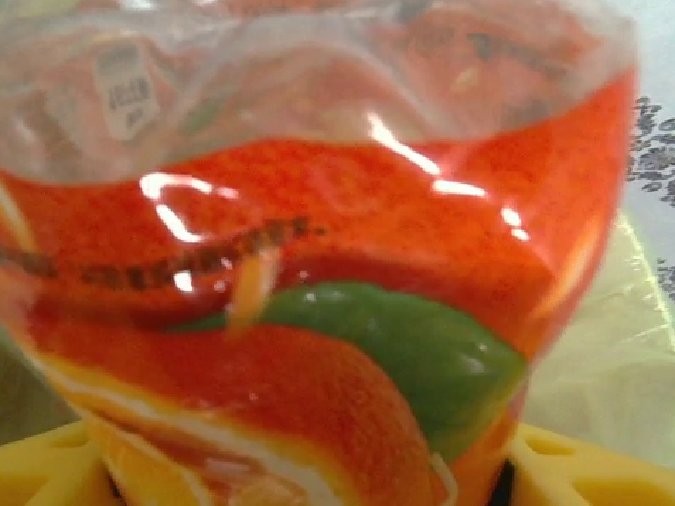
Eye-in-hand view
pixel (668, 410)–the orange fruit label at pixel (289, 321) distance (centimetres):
19.7
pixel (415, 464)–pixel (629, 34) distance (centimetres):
36.6
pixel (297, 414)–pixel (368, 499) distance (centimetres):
1.5
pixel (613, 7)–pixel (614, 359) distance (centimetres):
22.9
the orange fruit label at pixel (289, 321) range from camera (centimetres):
5.5
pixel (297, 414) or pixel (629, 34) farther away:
pixel (629, 34)
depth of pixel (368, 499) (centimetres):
6.5
